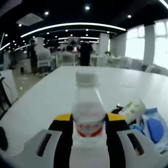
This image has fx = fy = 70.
What distance is the white table located at (57,91) from the camera at? Measure in meters. Answer in a sentence. -> The distance between the lens and the white table located at (57,91) is 0.40 m.
whether pixel (42,51) is farther from the viewer than pixel (41,120)
(Y/N) -> Y.
Camera-to-pixel (119,25) range? Measure in meters. Answer in a sentence. -> The z-distance from the camera to pixel (119,25) is 2.91 m.
